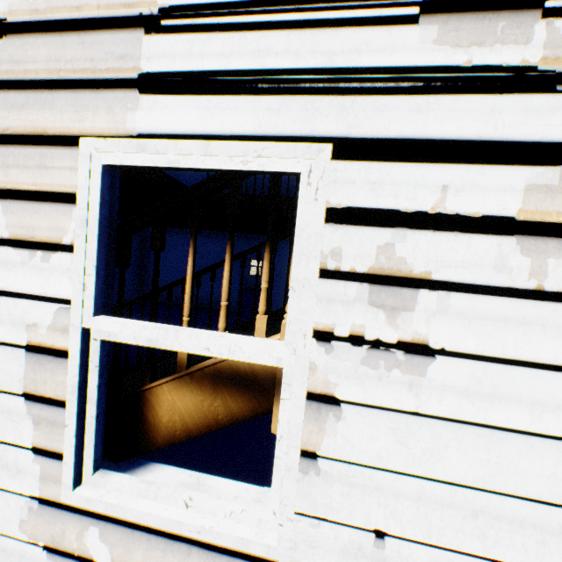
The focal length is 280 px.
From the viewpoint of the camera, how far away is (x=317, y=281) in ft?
3.38

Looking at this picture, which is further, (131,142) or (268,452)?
(268,452)

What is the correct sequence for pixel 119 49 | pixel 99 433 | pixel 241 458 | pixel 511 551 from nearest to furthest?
1. pixel 511 551
2. pixel 119 49
3. pixel 99 433
4. pixel 241 458

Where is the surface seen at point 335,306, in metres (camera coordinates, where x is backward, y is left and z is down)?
(-1.04, -0.20, 0.09)

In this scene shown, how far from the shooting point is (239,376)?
52.6 inches

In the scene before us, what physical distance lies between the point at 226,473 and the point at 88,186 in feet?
9.31

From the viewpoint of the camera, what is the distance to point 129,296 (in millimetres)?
11602

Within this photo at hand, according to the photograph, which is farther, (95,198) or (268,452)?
(268,452)

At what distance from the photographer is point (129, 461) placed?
1490 mm

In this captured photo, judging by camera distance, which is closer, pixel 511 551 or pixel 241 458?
pixel 511 551

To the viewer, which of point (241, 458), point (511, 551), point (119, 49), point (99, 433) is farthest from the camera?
point (241, 458)

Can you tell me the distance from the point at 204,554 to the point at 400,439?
0.96m

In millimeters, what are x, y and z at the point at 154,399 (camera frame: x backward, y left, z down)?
(-1418, 640, 600)

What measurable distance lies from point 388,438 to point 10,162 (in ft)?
6.41

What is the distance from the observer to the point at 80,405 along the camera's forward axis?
1245 mm

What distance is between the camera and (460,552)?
1.00 meters

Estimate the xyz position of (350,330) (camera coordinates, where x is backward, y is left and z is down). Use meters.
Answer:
(-1.03, -0.26, 0.18)

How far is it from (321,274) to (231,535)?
3.64 feet

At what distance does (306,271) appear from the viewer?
3.40ft

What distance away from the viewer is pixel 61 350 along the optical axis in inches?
49.1

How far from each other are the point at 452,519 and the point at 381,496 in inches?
9.8

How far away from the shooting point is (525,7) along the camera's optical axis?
2.94 ft

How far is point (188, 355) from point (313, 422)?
690 mm
